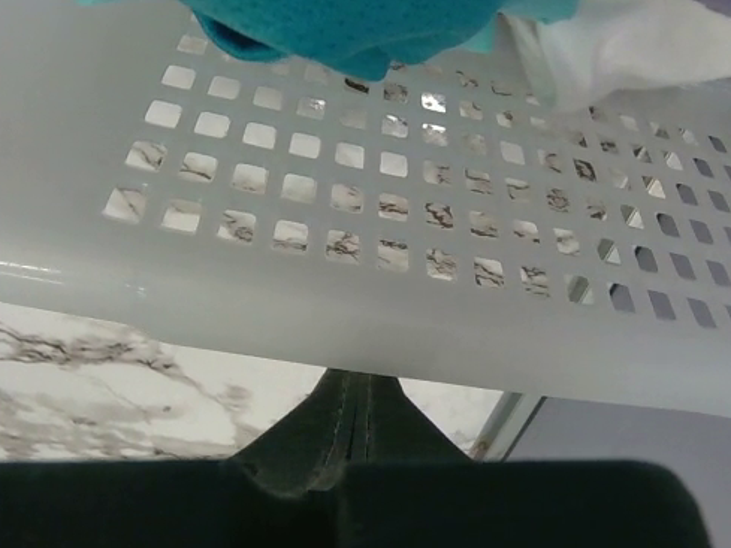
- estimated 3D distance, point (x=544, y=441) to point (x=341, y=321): 22.4 cm.
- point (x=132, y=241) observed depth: 11.8 cm.
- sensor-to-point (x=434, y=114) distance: 15.2 cm.
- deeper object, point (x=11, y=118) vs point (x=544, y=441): Point (x=544, y=441).
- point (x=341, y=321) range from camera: 11.8 cm.
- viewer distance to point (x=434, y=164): 14.7 cm.
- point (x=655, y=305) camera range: 13.4 cm.
